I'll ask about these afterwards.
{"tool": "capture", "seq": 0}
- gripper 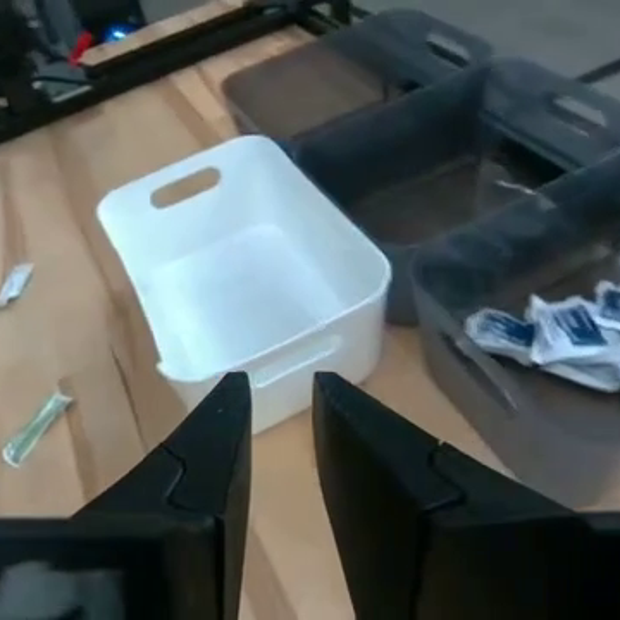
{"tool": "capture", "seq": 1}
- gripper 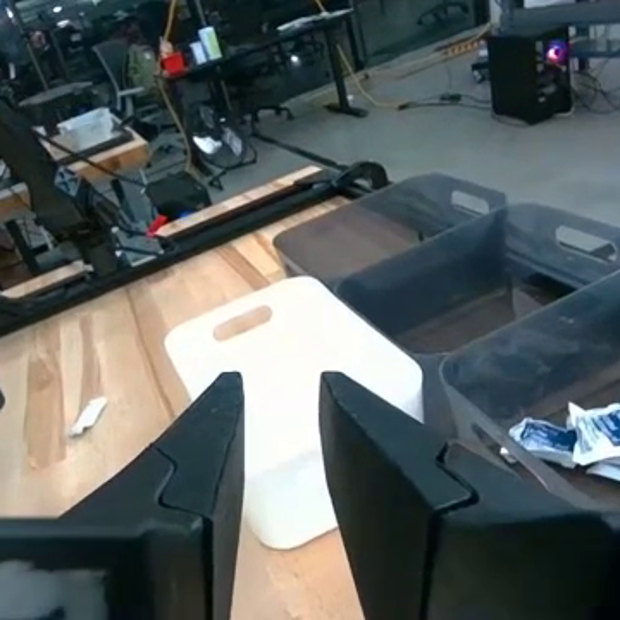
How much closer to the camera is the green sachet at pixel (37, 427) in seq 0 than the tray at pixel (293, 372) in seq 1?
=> 7.9 cm.
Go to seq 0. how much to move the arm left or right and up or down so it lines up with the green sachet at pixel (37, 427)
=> 15.0 cm left, 15.6 cm down.
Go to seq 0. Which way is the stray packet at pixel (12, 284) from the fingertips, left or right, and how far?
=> 21.0 cm left.
